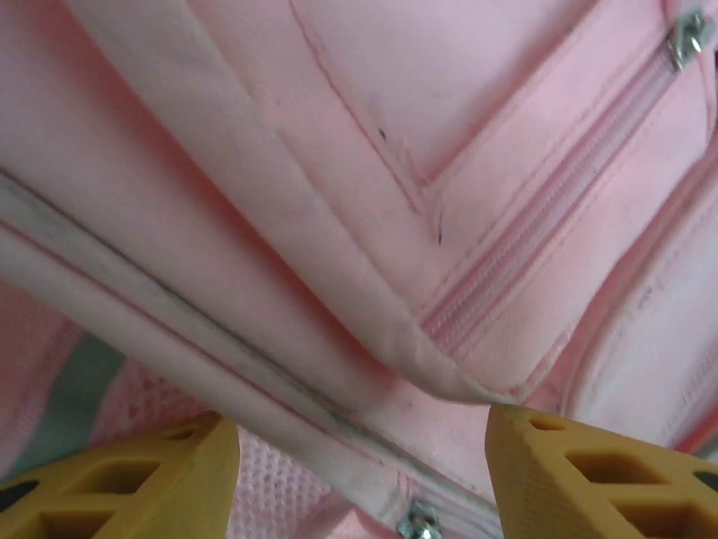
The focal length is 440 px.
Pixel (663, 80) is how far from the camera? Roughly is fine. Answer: roughly 12 centimetres
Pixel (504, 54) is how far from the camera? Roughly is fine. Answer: roughly 10 centimetres
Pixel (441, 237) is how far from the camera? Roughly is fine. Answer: roughly 10 centimetres
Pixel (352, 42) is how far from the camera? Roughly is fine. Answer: roughly 8 centimetres
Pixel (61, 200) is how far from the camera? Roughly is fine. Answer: roughly 6 centimetres
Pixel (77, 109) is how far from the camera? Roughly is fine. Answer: roughly 6 centimetres
